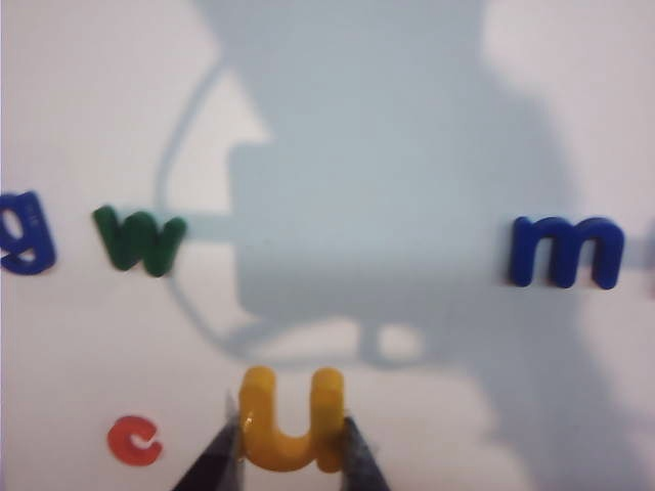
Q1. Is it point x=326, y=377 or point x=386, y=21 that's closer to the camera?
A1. point x=326, y=377

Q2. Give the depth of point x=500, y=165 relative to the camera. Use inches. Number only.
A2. 5.8

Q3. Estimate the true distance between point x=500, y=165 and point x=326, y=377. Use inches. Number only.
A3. 3.6

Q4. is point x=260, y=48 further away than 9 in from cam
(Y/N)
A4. N.

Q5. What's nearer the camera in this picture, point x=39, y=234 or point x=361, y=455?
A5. point x=361, y=455

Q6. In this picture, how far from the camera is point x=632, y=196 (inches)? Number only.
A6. 5.8

